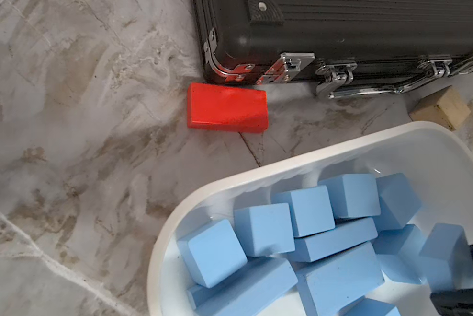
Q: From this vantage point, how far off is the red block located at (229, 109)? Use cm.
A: ~23.7 centimeters
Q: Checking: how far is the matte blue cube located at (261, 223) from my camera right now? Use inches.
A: ~8.2 inches
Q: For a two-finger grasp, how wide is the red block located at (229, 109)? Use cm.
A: ~3.1 centimeters
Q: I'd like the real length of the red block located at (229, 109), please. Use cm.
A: ~6.1 centimeters
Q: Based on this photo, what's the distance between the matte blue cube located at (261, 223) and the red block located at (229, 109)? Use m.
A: ~0.080 meters
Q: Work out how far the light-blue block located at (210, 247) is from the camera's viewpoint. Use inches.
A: ~7.7 inches
